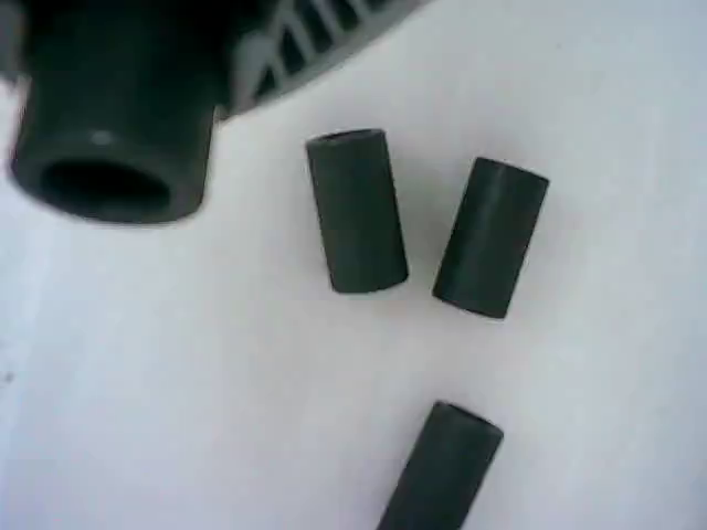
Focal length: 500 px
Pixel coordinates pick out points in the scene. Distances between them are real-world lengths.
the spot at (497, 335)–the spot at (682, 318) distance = 8.8 centimetres
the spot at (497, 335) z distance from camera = 24.7 centimetres
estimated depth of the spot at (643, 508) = 22.6 centimetres
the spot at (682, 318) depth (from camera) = 24.1 centimetres
